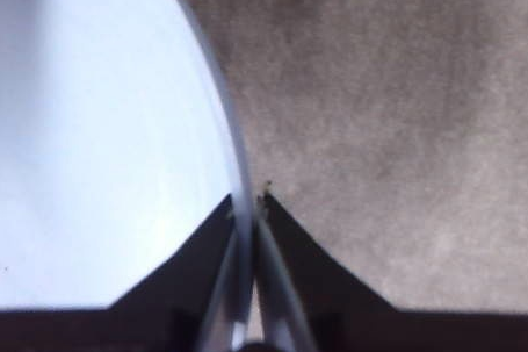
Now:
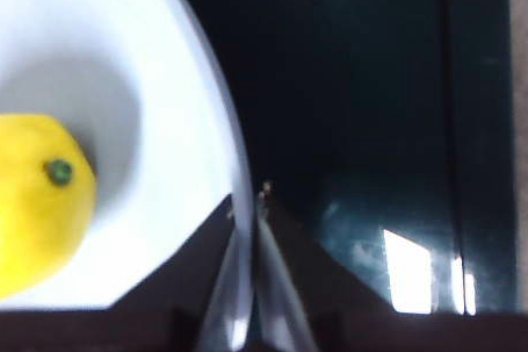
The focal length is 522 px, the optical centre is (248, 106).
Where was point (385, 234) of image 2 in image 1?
out of view
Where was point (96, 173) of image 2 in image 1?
out of view
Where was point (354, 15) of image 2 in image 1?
out of view
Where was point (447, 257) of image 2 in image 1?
out of view
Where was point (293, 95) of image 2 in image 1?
out of view
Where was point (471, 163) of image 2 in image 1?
out of view
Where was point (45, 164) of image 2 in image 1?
out of view
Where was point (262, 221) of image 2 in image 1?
on the gripper
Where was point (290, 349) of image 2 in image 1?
on the gripper
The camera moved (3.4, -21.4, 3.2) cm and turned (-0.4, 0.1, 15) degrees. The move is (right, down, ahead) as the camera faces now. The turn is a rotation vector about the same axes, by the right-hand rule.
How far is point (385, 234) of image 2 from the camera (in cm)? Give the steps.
Match in image 1: out of view, so can't triangulate
Depth ≈ 13.8 cm
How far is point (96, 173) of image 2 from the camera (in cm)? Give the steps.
Match in image 1: out of view, so can't triangulate
Depth ≈ 17.5 cm
